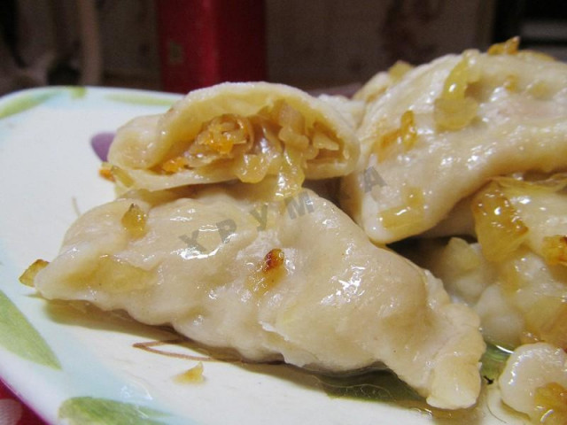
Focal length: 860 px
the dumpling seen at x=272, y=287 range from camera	17.5cm.
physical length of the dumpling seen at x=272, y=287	8.6cm.
